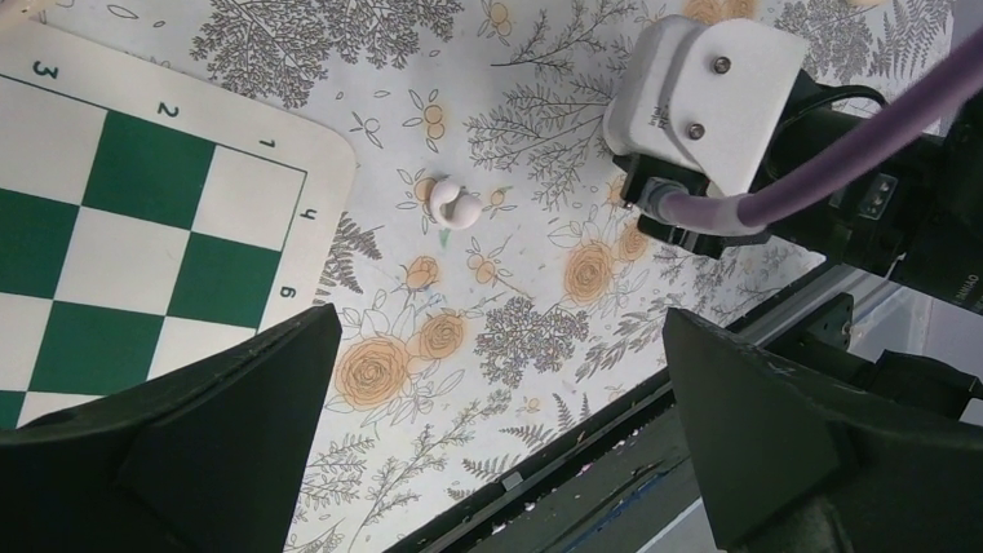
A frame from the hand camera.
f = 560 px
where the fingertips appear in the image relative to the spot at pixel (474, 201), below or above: below
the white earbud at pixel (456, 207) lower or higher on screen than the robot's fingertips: higher
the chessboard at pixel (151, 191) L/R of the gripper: left
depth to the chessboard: 21.5 centimeters
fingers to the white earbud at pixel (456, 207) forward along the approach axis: 11.9 centimeters
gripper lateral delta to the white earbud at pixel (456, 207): left 2.4 centimeters
